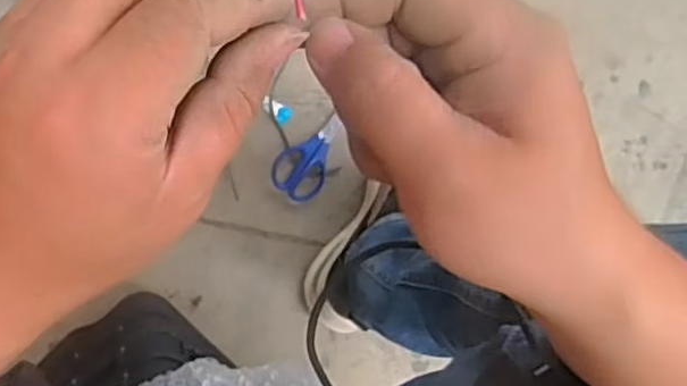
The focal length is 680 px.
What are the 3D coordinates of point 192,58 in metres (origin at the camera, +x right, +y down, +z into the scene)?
(-0.038, -0.034, 0.164)

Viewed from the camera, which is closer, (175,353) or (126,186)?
(126,186)

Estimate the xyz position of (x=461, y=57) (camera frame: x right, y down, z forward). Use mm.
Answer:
(32, -40, 204)

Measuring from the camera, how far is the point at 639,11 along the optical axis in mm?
917

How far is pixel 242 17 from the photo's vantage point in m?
0.180

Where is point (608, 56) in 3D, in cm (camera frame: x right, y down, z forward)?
(31.4, -17.2, 90.3)

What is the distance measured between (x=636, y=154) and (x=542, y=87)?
0.791 meters

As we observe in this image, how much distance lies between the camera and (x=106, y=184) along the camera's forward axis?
0.520ft

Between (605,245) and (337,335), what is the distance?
0.645 metres

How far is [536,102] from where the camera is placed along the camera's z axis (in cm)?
20.0

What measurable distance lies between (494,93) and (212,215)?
0.605 metres

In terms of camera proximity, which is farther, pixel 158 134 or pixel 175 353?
pixel 175 353

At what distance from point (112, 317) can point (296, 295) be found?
0.214m

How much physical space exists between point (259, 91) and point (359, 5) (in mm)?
41

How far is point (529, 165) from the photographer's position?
0.657ft

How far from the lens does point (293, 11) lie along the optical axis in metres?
0.203

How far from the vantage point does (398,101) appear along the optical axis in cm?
19.4

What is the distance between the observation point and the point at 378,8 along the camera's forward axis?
0.674 feet

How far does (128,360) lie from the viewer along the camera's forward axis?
0.604 meters
